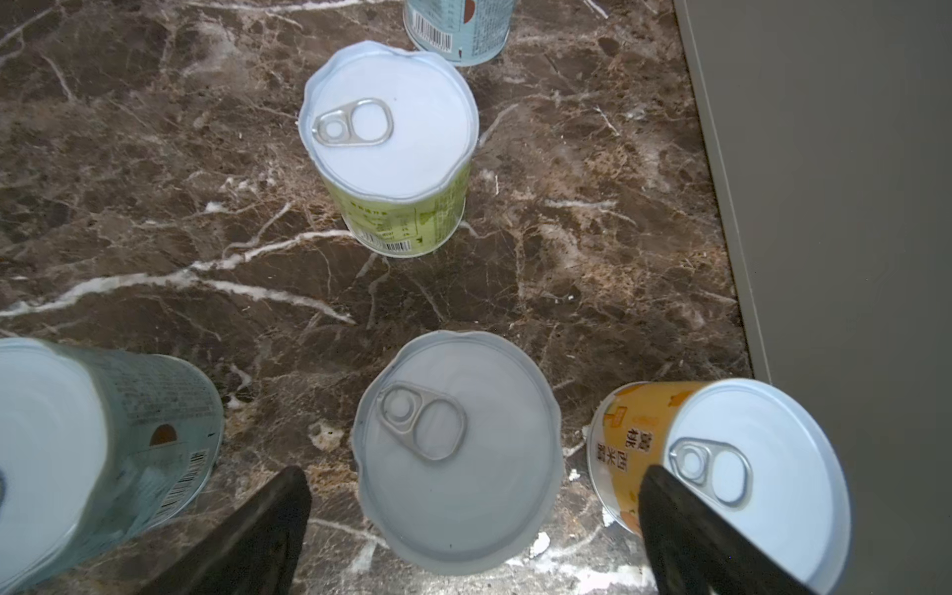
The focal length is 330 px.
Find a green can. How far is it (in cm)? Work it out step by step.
Pixel: (388, 120)
Edge pixels: (300, 134), (469, 165)
Apparent span = sqrt((469 - 300)**2 + (165 - 134)**2) = 172 px
Actual span ~ 7.0 cm
Depth = focal length * actual span / apparent span = 330 * 7.0 / 172 = 13.4 cm
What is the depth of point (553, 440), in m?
0.121
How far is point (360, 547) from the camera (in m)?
0.159
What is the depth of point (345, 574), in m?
0.156
